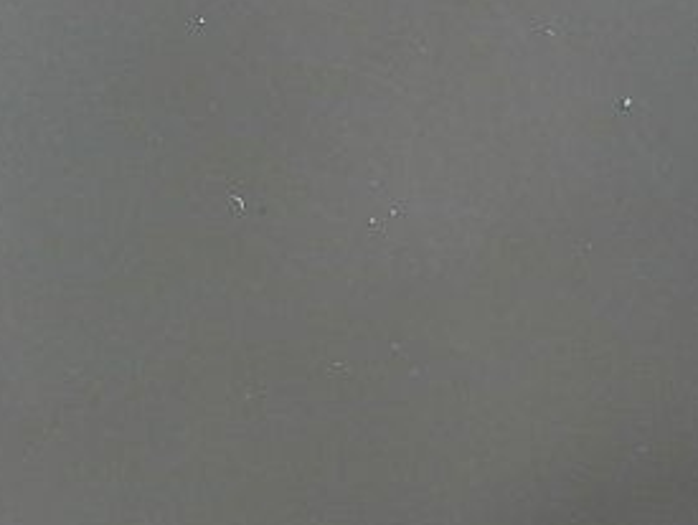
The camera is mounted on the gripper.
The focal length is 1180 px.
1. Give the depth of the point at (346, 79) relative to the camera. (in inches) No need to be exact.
21
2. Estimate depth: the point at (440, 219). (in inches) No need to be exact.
20
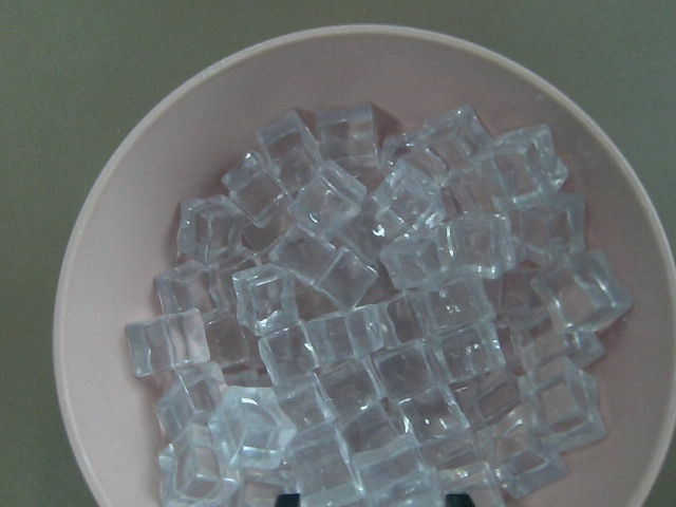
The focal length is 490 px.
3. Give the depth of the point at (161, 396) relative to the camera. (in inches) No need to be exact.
8
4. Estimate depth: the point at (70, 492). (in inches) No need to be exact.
10
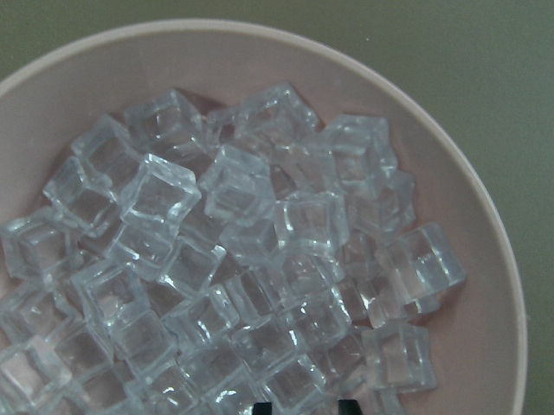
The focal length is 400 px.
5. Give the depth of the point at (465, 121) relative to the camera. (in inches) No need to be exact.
9
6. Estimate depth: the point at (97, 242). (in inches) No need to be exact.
7
